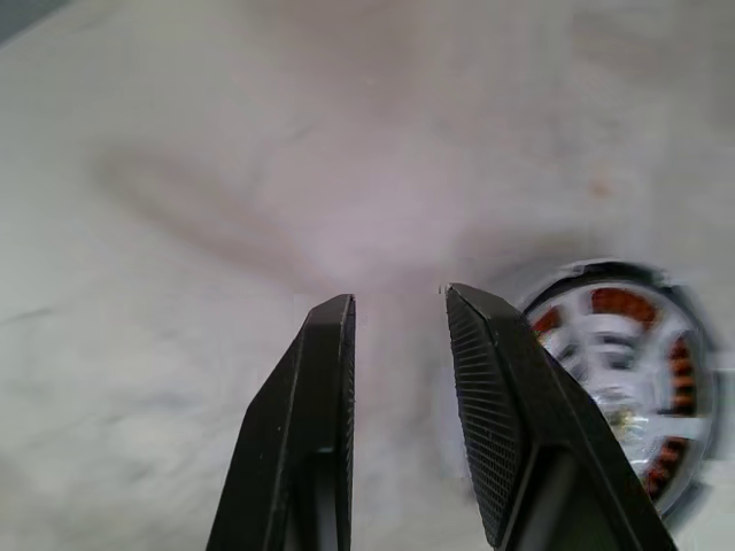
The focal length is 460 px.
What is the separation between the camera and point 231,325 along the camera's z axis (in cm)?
13.3

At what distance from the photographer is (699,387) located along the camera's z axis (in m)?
0.139

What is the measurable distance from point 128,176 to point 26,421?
0.237 feet

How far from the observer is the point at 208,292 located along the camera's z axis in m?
0.131

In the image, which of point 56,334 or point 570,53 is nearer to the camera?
point 56,334

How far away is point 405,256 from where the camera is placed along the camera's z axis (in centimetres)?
14.2

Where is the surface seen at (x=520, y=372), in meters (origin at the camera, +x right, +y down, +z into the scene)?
(0.024, 0.015, 0.067)

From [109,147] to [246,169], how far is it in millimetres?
37

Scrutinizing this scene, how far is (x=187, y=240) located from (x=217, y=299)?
19 mm

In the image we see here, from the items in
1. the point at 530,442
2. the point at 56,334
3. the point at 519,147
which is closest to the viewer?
the point at 530,442

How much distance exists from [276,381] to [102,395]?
8.3 cm

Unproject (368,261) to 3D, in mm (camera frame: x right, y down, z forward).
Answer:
(2, -4, 140)

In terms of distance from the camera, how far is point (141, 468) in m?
0.129

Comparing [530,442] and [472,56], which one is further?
[472,56]

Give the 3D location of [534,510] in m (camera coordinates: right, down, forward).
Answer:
(0.024, 0.033, 0.062)

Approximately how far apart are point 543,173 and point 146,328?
13.6 cm

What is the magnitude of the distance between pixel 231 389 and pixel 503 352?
0.090 metres

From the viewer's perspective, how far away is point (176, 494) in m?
0.131

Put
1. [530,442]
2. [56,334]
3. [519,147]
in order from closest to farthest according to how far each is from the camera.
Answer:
[530,442] → [56,334] → [519,147]

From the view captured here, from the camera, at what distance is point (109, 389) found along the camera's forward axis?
0.126m

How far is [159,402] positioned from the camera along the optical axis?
129 mm

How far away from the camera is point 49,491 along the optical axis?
4.87 inches
